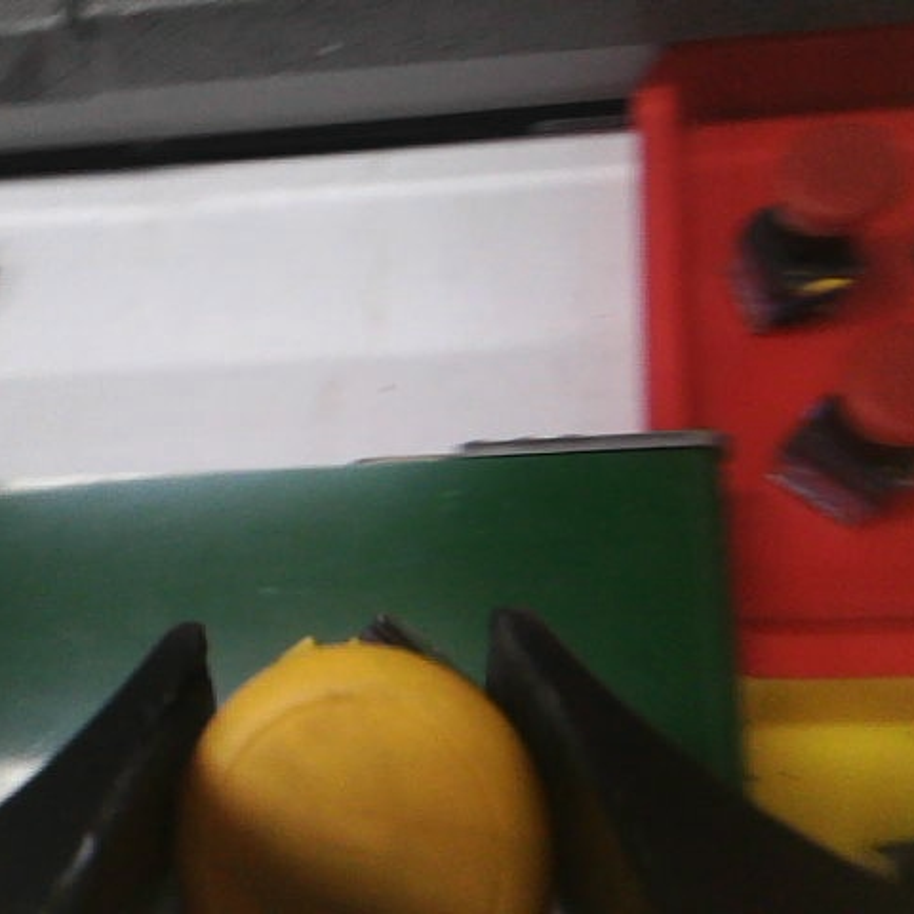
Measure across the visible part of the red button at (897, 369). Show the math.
Actual span ≈ 3.4 cm
Edges: (897, 326), (897, 444)
Span in the image = 444 − 326 = 118 px
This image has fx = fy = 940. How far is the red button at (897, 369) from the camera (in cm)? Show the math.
Distance = focal length × actual span ÷ span in the image = 940 × 3.4 ÷ 118 = 27.1 cm
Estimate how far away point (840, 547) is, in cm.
31.8
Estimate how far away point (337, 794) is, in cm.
8.6
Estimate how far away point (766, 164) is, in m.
0.382
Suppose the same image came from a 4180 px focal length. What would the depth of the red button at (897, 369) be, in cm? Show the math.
Distance = focal length × actual span ÷ span in the image = 4180 × 3.4 ÷ 118 = 120.4 cm
